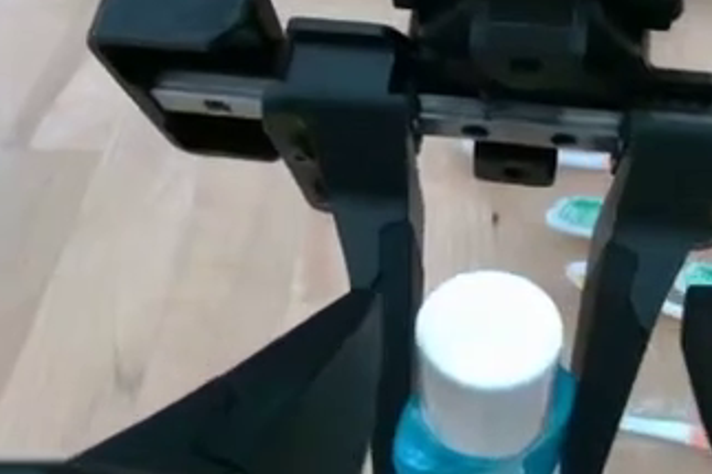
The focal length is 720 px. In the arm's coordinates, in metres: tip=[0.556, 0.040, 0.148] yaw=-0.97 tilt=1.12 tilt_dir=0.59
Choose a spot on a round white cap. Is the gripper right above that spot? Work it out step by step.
Round white cap: at (488, 318)
Spot straight below the gripper: (528, 310)
Error right in the image ≈ -0.007 m
Error up in the image ≈ -0.003 m
Image right, in the arm's axes = (cos(yaw), sin(yaw)) = (cos(-0.97), sin(-0.97)) = (0.565, -0.825)
Image up, in the arm's axes = (-sin(yaw), cos(yaw)) = (0.825, 0.565)
Move = error right * image right + error up * image up = -0.007 * (0.565, -0.825) + (-0.003) * (0.825, 0.565) = (-0.006, 0.004) m
Goal = tip + move = (0.556, 0.040) + (-0.006, 0.004) = (0.550, 0.044) m
Distance to move = sqrt((-0.006)^2 + 0.004^2) = 0.007 m
Lined up (within 0.02 m)? 0.007 < 0.02, so yes
